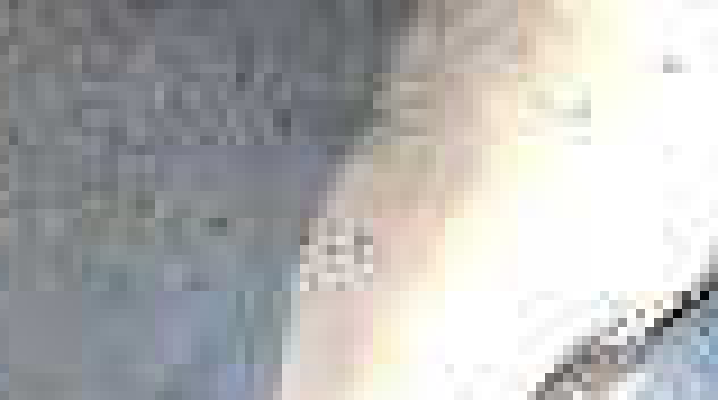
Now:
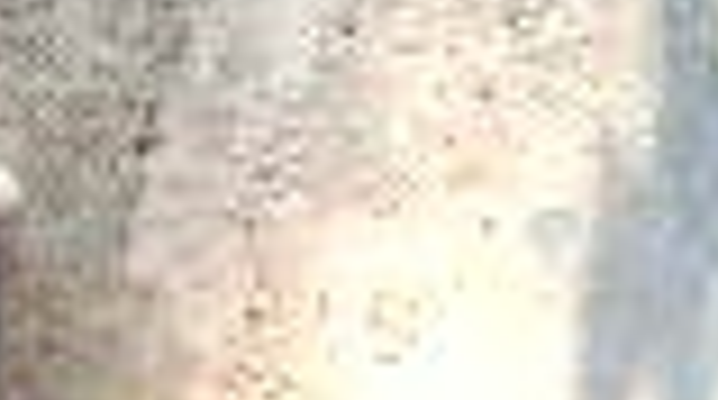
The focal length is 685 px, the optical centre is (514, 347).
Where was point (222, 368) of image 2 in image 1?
out of view
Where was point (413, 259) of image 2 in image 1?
out of view
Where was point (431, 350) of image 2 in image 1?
out of view
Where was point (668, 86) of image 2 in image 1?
out of view
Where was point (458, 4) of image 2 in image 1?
out of view
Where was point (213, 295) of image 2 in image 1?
out of view
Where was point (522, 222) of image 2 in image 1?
out of view
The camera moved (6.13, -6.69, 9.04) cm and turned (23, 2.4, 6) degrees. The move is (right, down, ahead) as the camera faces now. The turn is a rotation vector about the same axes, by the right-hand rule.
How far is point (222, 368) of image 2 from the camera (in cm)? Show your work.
Match in image 1: out of view, so can't triangulate
Depth by eye: about 12.6 cm
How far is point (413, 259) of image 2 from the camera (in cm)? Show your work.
Match in image 1: out of view, so can't triangulate
Depth by eye: about 14.8 cm
